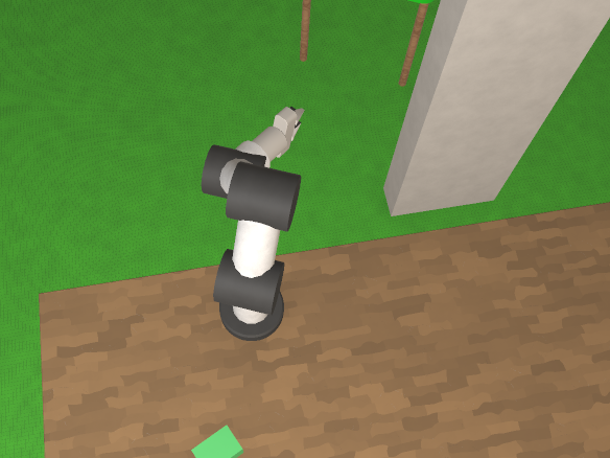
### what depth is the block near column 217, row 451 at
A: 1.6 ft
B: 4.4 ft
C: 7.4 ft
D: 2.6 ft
B: 4.4 ft

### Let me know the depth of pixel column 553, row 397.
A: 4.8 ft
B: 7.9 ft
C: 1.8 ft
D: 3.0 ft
A: 4.8 ft

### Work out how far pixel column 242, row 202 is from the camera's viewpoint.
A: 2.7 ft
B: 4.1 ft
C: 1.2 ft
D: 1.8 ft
B: 4.1 ft

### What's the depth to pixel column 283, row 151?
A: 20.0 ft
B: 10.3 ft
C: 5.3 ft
C: 5.3 ft

